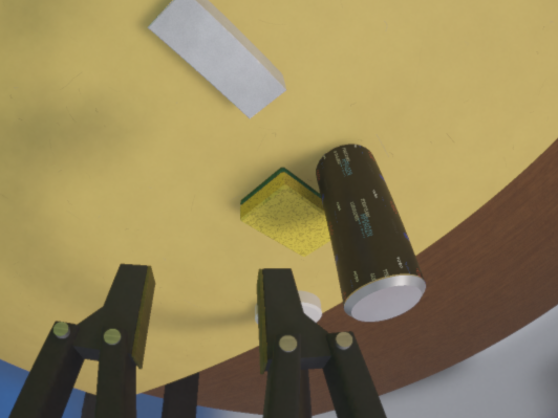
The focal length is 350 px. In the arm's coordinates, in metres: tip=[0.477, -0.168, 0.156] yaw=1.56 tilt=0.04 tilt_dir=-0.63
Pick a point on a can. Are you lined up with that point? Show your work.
Can: at (367, 236)
Going straight down, the gripper lands at: (223, 81)
Error right in the picture ≈ 0.091 m
Error up in the picture ≈ -0.063 m
Picture right, in the arm's axes = (cos(yaw), sin(yaw)) = (cos(1.56), sin(1.56)) = (0.011, 1.000)
Picture up, in the arm's axes = (-sin(yaw), cos(yaw)) = (-1.000, 0.011)
Move = error right × picture right + error up × picture up = 0.091 × (0.011, 1.000) + (-0.063) × (-1.000, 0.011) = (0.064, 0.090) m
Target = tip + move = (0.477, -0.168) + (0.064, 0.090) = (0.541, -0.078) m
Length of the move = √(0.064² + 0.090²) = 0.110 m
Lined up (within 0.02 m)? 0.110 ≥ 0.02, so no
